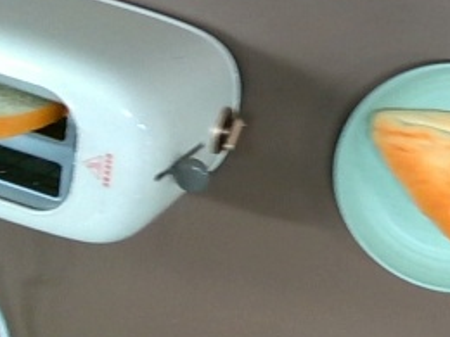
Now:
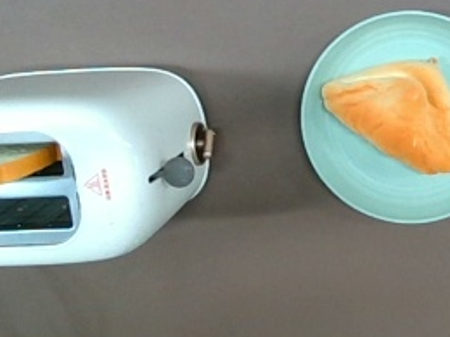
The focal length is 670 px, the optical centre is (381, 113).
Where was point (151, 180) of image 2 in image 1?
[157, 178]
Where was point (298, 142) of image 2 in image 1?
[328, 159]
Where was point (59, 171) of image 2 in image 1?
[60, 136]
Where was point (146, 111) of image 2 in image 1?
[174, 94]
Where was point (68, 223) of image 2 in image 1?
[55, 189]
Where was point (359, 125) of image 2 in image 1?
[400, 172]
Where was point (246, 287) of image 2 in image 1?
[224, 279]
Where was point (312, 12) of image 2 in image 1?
[392, 29]
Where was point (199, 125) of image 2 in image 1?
[229, 110]
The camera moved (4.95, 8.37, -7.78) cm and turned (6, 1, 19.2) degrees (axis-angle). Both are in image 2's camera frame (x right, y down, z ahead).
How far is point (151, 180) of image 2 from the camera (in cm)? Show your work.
In image 1: (157, 178)
Lens distortion: small
Corrected for the turn = (157, 178) rotated by (-6, -1, -19.2) degrees = (186, 324)
Shift in y = 324 - 180 = 144 px
Pixels from centre = 324 - 113 = 211 px
Depth = (focal length * move down - pixels from centre * move ahead) / shift = (670 * 8.37 - 211 * (-7.78)) / 144 = (5607.9 - (-1641.58)) / 144 = 7249.48 / 144 = 50.3 cm
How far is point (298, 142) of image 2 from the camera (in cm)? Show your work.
In image 1: (328, 159)
Lens distortion: small
Corrected for the turn = (328, 159) rotated by (-6, -1, -19.2) degrees = (346, 246)
Shift in y = 246 - 142 = 104 px
Pixels from centre = 246 - 113 = 133 px
Depth = (focal length * move down - pixels from centre * move ahead) / shift = (670 * 8.37 - 133 * (-7.78)) / 104 = (5607.9 - (-1034.74)) / 104 = 6642.64 / 104 = 63.9 cm
